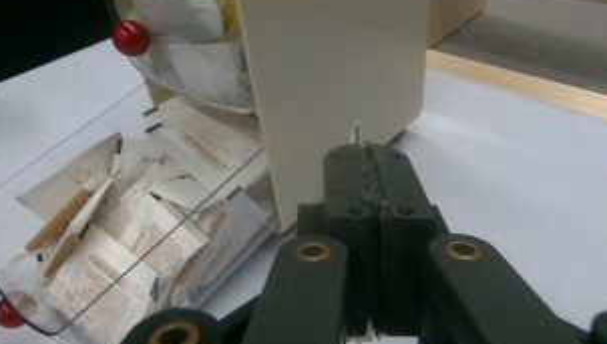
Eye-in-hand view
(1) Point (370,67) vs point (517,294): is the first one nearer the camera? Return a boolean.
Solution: false
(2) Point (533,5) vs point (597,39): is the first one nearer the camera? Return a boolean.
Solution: false
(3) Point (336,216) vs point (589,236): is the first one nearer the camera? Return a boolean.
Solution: true
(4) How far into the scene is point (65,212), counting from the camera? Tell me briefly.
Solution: From the lens, point (65,212) is about 24.6 cm away.
